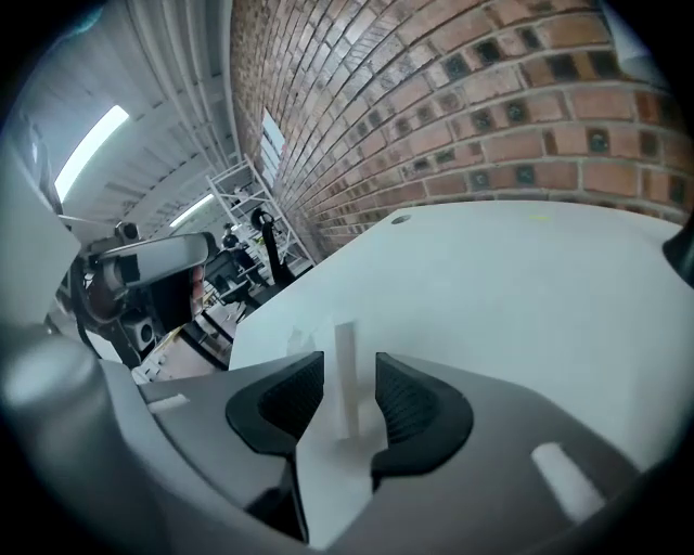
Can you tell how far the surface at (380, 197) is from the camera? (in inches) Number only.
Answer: 23
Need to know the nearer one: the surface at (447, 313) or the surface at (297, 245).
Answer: surface at (447, 313)
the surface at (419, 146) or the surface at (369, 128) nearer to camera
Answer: surface at (419, 146)
